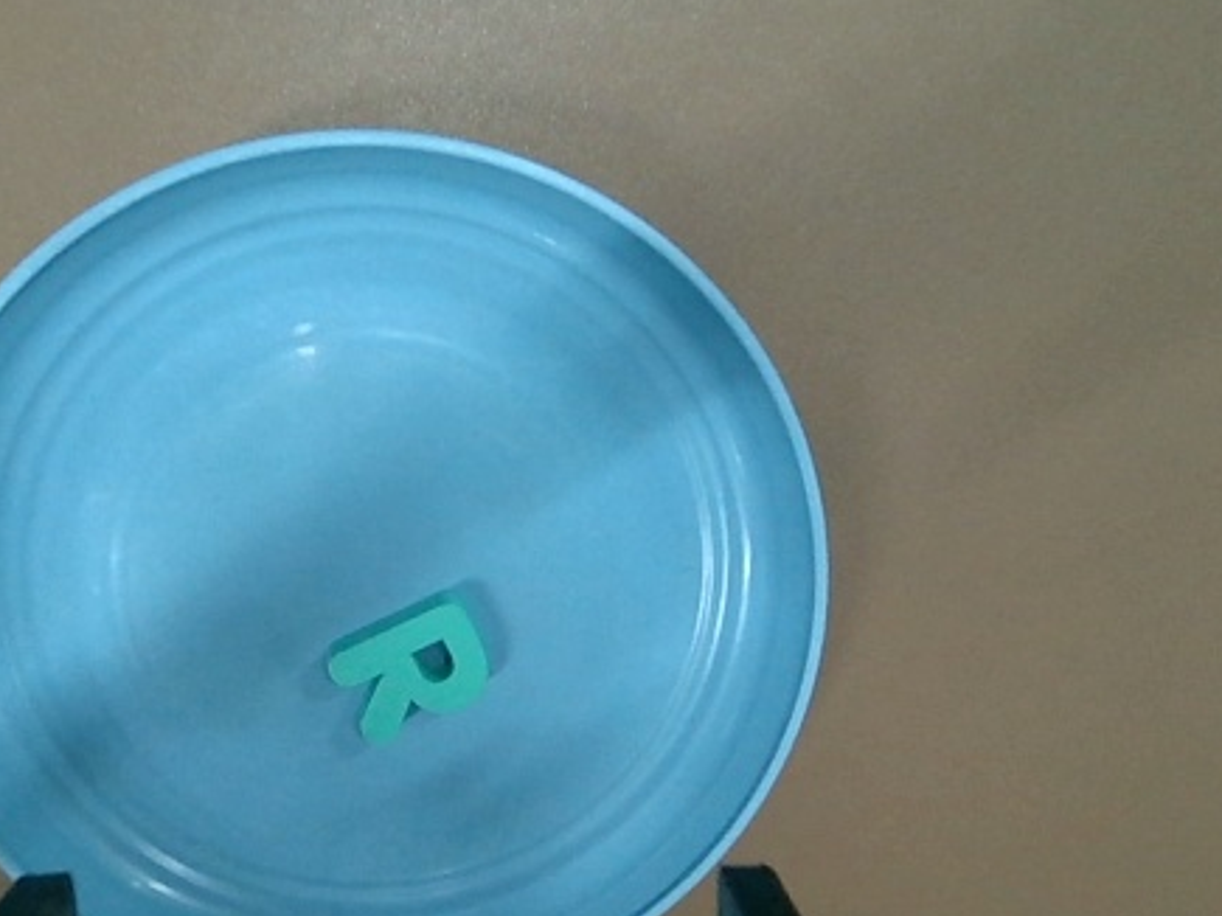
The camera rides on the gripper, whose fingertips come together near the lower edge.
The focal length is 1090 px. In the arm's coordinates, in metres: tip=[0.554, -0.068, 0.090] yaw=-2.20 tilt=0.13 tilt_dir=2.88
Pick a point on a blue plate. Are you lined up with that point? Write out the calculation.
Blue plate: pixel (358, 566)
Going straight down, the gripper lands at: (403, 666)
Gap right in the picture ~ -0.009 m
Gap up in the picture ~ 0.022 m
Picture right, in the arm's axes = (cos(yaw), sin(yaw)) = (cos(-2.20), sin(-2.20)) = (-0.589, -0.808)
Picture up, in the arm's axes = (-sin(yaw), cos(yaw)) = (0.808, -0.589)
Move = gap right * picture right + gap up * picture up = -0.009 * (-0.589, -0.808) + 0.022 * (0.808, -0.589) = (0.023, -0.006) m
New position = tip + move = (0.554, -0.068) + (0.023, -0.006) = (0.577, -0.074) m
Distance to move = sqrt(0.023**2 + (-0.006)**2) = 0.024 m
Lined up (within 0.02 m)? 0.024 >= 0.02, so no
